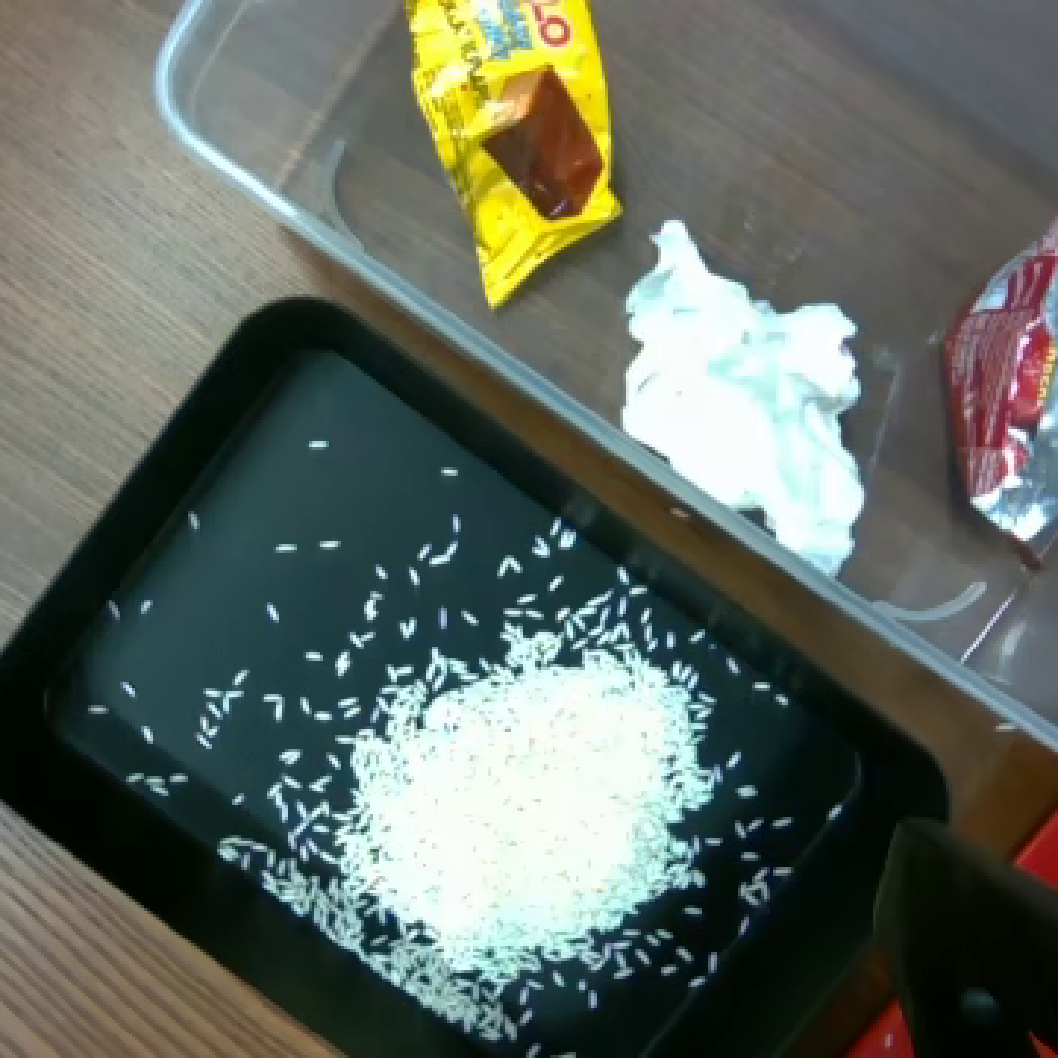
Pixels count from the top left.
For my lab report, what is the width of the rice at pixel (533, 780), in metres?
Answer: That'd be about 0.132 metres.
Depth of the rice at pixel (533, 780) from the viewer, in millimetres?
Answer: It's about 333 millimetres away.
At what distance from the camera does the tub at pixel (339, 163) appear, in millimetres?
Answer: That's 328 millimetres.
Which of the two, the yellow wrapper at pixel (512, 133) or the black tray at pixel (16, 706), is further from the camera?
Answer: The black tray sits farther back.
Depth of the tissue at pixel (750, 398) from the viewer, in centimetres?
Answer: Looks like 29.3 centimetres.
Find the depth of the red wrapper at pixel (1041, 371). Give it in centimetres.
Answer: That's 27.8 centimetres.
